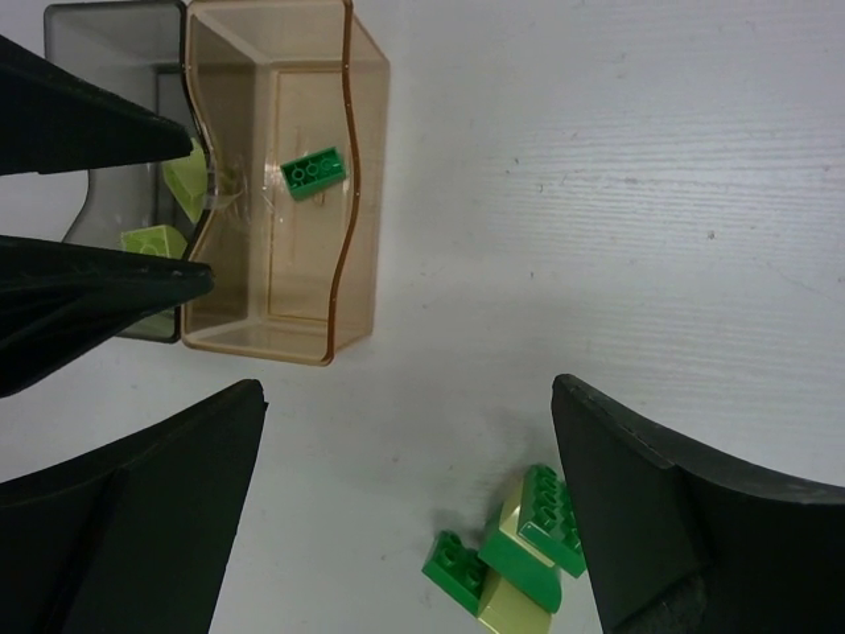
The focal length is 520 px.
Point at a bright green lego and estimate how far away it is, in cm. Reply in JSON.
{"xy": [312, 172], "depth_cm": 28.2}
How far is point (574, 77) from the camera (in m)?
0.257
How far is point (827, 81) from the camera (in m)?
0.233
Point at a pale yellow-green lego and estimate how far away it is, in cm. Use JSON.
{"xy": [508, 613], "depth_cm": 25.2}
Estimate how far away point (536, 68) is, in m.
0.260
